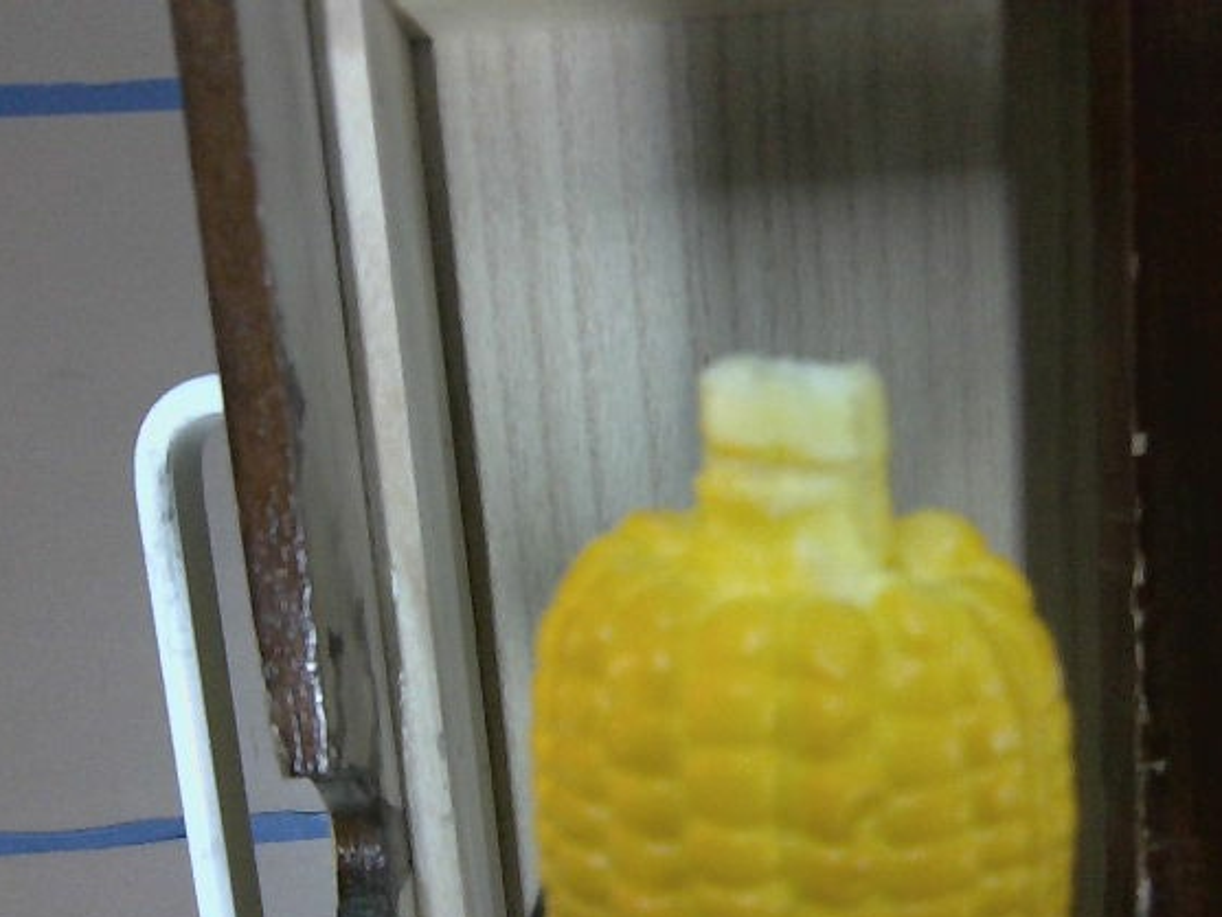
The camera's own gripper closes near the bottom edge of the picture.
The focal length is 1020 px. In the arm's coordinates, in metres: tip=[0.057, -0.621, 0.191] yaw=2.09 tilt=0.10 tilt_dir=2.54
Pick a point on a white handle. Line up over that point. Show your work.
White handle: at (183, 417)
Where the gripper would land: (718, 763)
Offset right in the picture: about -0.101 m
Offset up in the picture: about 0.079 m
Picture right, in the arm's axes = (cos(yaw), sin(yaw)) = (cos(2.09), sin(2.09)) = (-0.496, 0.868)
Picture up, in the arm's axes = (-sin(yaw), cos(yaw)) = (-0.868, -0.496)
Move = offset right * picture right + offset up * picture up = -0.101 * (-0.496, 0.868) + 0.079 * (-0.868, -0.496) = (-0.018, -0.127) m
Target = tip + move = (0.057, -0.621) + (-0.018, -0.127) = (0.039, -0.748) m
Distance to move = sqrt((-0.018)^2 + (-0.127)^2) = 0.128 m
Lined up before moving (within 0.02 m)? 0.128 >= 0.02, so no
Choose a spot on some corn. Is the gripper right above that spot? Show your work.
Corn: at (801, 729)
Where the gripper would land: (718, 763)
Offset right in the picture: about -0.005 m (measured parallel to the ground, though from here the point appears right of the landing spot)
Offset up in the picture: about 0.043 m
Picture right, in the arm's axes = (cos(yaw), sin(yaw)) = (cos(2.09), sin(2.09)) = (-0.496, 0.868)
Picture up, in the arm's axes = (-sin(yaw), cos(yaw)) = (-0.868, -0.496)
Move = offset right * picture right + offset up * picture up = -0.005 * (-0.496, 0.868) + 0.043 * (-0.868, -0.496) = (-0.035, -0.026) m
Target = tip + move = (0.057, -0.621) + (-0.035, -0.026) = (0.022, -0.647) m
Distance to move = sqrt((-0.035)^2 + (-0.026)^2) = 0.044 m
Lined up (within 0.02 m)? 0.044 >= 0.02, so no
